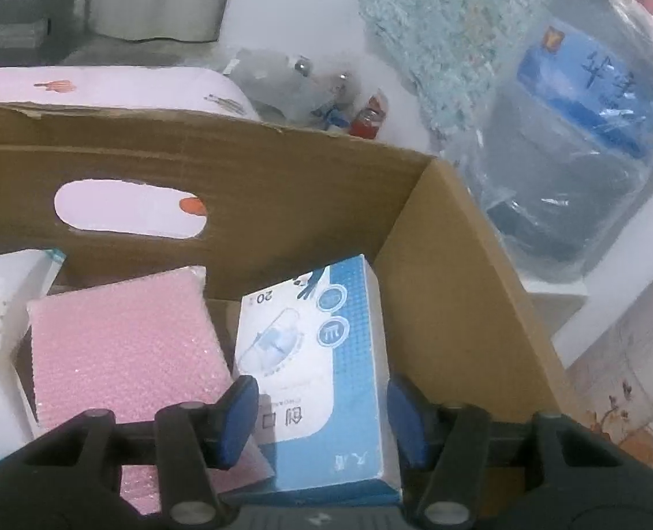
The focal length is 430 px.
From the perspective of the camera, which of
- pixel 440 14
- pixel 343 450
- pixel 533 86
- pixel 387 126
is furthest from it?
pixel 387 126

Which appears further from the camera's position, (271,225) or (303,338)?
(271,225)

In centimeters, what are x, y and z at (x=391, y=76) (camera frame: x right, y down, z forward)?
(22.9, -66.9, 143.3)

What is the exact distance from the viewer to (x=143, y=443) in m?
0.080

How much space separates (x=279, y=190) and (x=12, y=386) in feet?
0.491

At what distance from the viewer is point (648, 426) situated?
35.1cm

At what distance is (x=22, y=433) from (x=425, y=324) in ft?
0.583

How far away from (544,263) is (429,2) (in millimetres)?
974

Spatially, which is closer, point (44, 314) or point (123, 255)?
point (44, 314)

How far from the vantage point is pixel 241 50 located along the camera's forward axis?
176.3 cm

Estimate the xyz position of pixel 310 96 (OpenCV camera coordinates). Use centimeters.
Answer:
(-5.5, -61.9, 151.2)

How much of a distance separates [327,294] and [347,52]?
6.050 ft

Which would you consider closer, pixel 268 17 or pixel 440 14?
pixel 440 14

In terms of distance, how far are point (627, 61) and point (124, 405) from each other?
54.5 cm

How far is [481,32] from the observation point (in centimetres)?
90.5

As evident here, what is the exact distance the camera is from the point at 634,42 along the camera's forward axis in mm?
340

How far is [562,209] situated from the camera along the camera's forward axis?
498 millimetres

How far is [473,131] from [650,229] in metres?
0.314

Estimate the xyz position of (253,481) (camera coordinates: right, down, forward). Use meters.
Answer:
(-0.024, 0.072, 0.131)

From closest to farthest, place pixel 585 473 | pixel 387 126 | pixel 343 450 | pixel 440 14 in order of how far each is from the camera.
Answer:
pixel 585 473
pixel 343 450
pixel 440 14
pixel 387 126

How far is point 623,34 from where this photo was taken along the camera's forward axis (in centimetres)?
34.6

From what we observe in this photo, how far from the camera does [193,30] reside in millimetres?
1857

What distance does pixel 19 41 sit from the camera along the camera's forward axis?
119.9 centimetres
